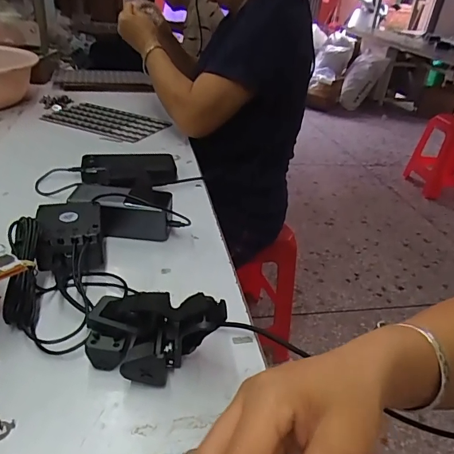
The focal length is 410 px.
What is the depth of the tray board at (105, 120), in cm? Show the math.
Edges: (40, 117), (170, 126)
Actual size ≈ 31.3 cm
Size in pixels = √((170 − 40)² + (126 − 117)²) = 130 px
Depth = focal length × actual size / size in pixels = 410 × 31.3 / 130 = 98.7 cm
